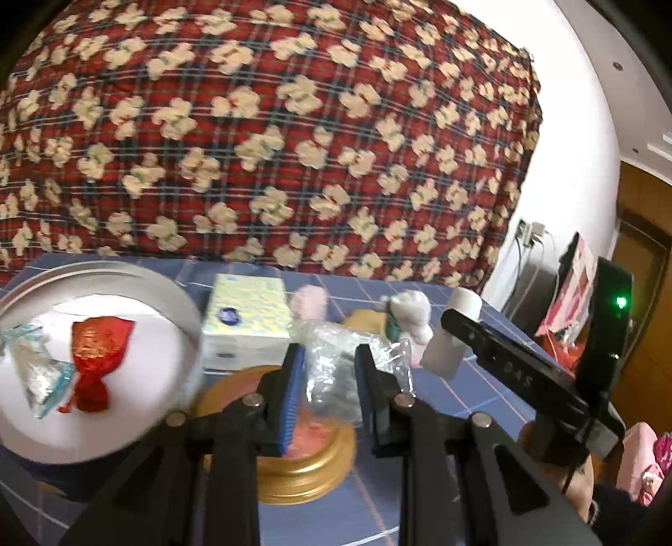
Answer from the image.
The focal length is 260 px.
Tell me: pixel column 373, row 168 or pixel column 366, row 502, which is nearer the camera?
pixel column 366, row 502
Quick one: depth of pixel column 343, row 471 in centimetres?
14.1
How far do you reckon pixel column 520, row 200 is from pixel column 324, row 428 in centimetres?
97.6
